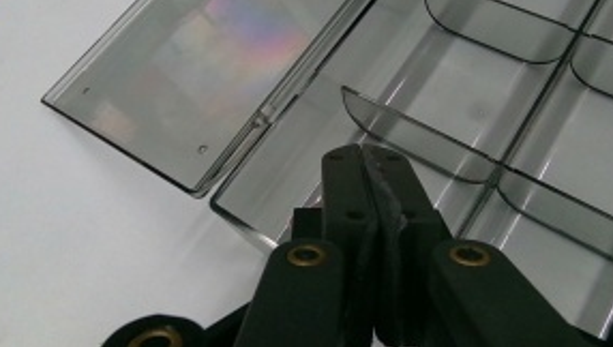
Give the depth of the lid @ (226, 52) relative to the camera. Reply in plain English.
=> The depth is 214 millimetres.
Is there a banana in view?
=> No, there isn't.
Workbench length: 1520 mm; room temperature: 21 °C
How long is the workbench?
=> 1520 mm
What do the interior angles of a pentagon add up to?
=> The interior angles of a pentagon add up to 540 degrees.
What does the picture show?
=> A black robotic gripper is positioned over a clear plastic box with curved dividers and an open lid, on a white surface.
